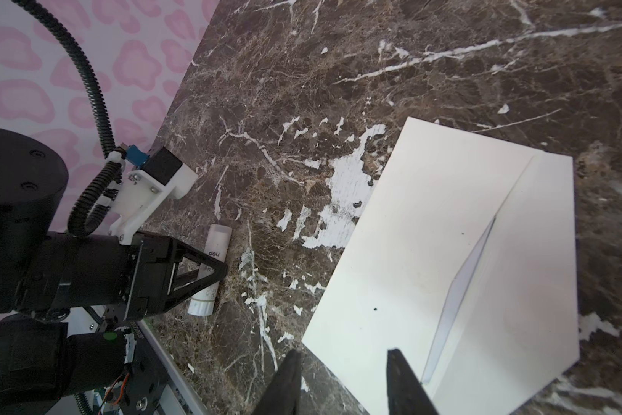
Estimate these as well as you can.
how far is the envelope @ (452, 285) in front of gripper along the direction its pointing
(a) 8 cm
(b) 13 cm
a

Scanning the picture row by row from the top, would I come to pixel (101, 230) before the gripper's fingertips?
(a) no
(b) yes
b

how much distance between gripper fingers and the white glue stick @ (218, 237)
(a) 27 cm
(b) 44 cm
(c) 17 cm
a

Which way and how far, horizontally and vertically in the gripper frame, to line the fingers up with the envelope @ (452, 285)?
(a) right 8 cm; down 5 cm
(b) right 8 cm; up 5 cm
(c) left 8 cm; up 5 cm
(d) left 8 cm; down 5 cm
a

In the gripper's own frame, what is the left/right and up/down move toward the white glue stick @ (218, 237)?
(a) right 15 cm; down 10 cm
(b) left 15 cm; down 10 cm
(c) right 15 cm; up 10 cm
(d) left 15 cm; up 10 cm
b

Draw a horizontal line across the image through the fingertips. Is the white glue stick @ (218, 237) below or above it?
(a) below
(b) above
b

